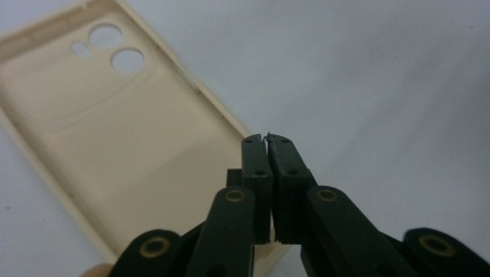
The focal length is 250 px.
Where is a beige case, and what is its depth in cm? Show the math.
Pixel: (126, 135)
Edge pixels: (43, 176), (180, 66)
Size in the image = √((180 - 43)² + (176 - 66)²) = 176 px
Real size ≈ 8.6 cm
Distance = focal length · real size / size in the image = 250 · 8.6 / 176 = 12.2 cm
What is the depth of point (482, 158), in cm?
16.2
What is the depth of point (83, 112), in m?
0.126
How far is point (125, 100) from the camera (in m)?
0.132
